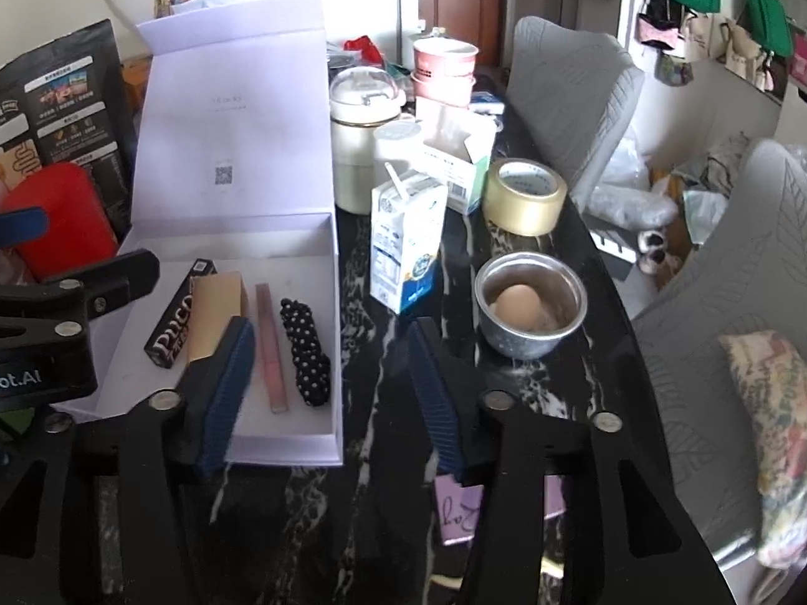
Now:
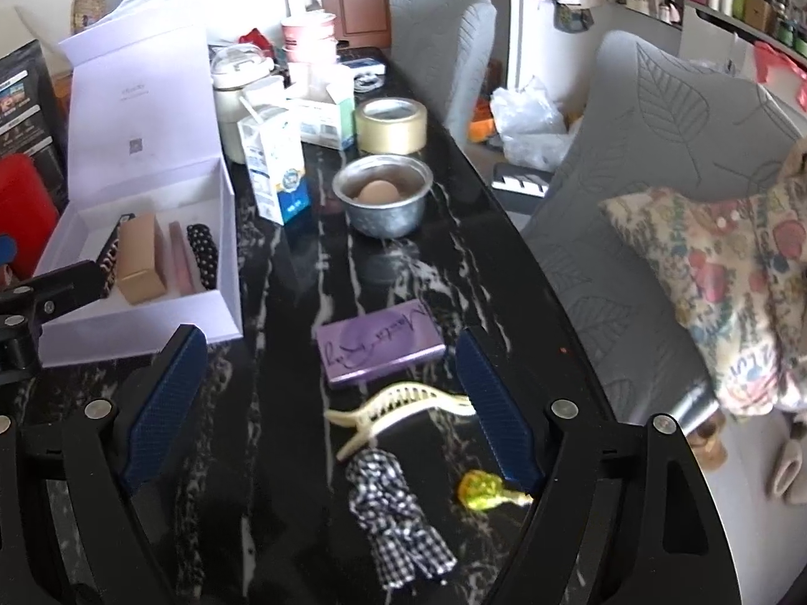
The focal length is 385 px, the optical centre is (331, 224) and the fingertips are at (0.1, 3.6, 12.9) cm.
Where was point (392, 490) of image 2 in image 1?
out of view
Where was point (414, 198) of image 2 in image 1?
[568, 330]
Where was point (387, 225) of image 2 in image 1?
[528, 350]
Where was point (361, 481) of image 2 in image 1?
out of view
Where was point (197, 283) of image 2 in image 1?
[292, 387]
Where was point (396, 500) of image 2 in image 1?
out of view
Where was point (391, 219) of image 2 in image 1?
[535, 346]
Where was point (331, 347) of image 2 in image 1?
[450, 503]
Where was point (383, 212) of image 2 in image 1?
[531, 340]
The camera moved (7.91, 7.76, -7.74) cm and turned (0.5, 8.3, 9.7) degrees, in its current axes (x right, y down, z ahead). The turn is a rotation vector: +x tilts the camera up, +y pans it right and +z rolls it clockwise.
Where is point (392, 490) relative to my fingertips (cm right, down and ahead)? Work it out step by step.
Match in image 1: out of view, so can't triangulate
Depth ≈ 18.4 cm
Right of the camera ≈ 3.6 cm
Down from the camera ≈ 15.6 cm
Offset = (right, down, depth) - fingertips = (3.6, 15.6, 18.4) - (0.1, 3.6, 12.9) = (3.5, 12.0, 5.5) cm
Between the fingers? no
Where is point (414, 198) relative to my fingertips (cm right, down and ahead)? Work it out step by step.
Match in image 1: (568, 330)
Lens distortion: too large to triangulate
Depth ≈ 34.5 cm
Right of the camera ≈ 7.6 cm
Down from the camera ≈ -2.4 cm
Offset = (right, down, depth) - fingertips = (7.6, -2.4, 34.5) - (0.1, 3.6, 12.9) = (7.5, -6.0, 21.6) cm
Between the fingers? no
